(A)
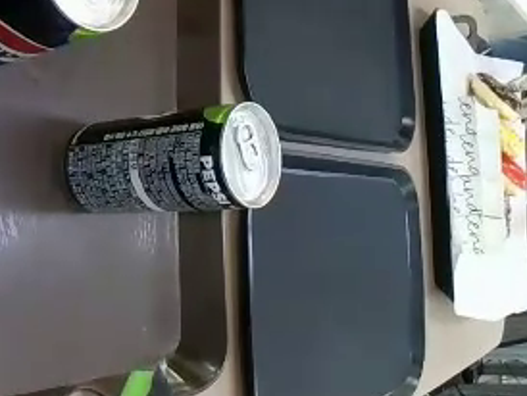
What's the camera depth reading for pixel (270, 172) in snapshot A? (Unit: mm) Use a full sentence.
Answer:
Seen from the camera, pixel (270, 172) in snapshot A lies at a depth of 346 mm.
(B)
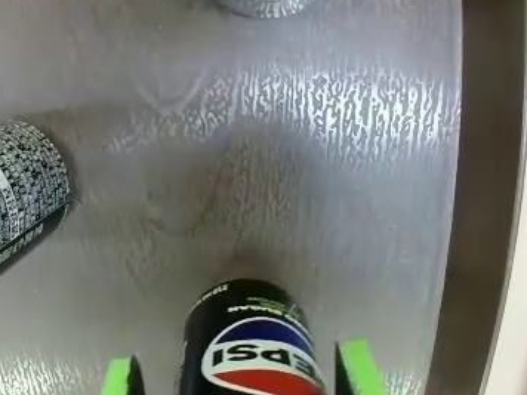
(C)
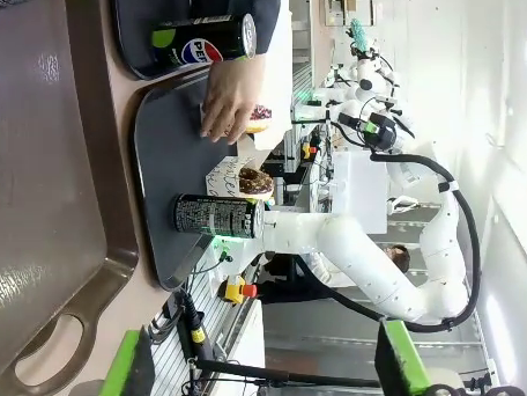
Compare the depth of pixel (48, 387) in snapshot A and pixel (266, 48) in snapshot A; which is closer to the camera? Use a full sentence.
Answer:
Weighing pixel (48, 387) in snapshot A against pixel (266, 48) in snapshot A for camera distance, the nearer is pixel (48, 387) in snapshot A.
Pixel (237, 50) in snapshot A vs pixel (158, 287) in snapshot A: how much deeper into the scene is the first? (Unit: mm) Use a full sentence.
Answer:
Taking pixel (158, 287) in snapshot A as the reference, pixel (237, 50) in snapshot A is farther away by 84 mm.
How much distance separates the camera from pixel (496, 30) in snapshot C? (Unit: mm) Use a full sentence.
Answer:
Pixel (496, 30) in snapshot C appears at a camera distance of 2643 mm.
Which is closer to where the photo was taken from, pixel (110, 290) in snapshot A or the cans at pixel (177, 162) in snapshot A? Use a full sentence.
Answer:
When pixel (110, 290) in snapshot A and the cans at pixel (177, 162) in snapshot A are compared by distance to the camera, the closer is the cans at pixel (177, 162) in snapshot A.
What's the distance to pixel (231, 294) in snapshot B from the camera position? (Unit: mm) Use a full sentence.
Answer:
Pixel (231, 294) in snapshot B is at a depth of 200 mm.
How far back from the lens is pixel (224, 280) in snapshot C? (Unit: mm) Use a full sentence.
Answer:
Seen from the camera, pixel (224, 280) in snapshot C lies at a depth of 1169 mm.
